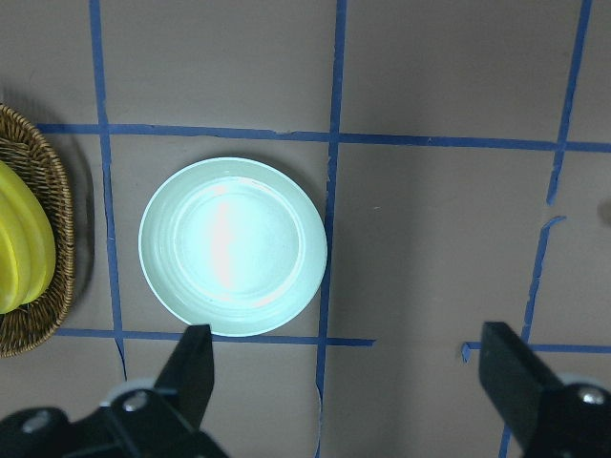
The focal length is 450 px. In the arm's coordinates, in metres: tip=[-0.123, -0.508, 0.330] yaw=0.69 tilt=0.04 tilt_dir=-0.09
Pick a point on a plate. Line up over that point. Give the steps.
Plate: pixel (232, 240)
Where the gripper would land: (323, 193)
Error right in the picture: about -0.100 m
Error up in the picture: about -0.050 m
Picture right, in the arm's axes = (cos(yaw), sin(yaw)) = (cos(0.69), sin(0.69)) = (0.771, 0.637)
Picture up, in the arm's axes = (-sin(yaw), cos(yaw)) = (-0.637, 0.771)
Move = error right * picture right + error up * picture up = -0.100 * (0.771, 0.637) + (-0.050) * (-0.637, 0.771) = (-0.045, -0.102) m
Goal = tip + move = (-0.123, -0.508) + (-0.045, -0.102) = (-0.168, -0.610) m
Distance to move = sqrt((-0.045)^2 + (-0.102)^2) = 0.111 m
Lined up before moving (within 0.02 m)? 0.111 >= 0.02, so no
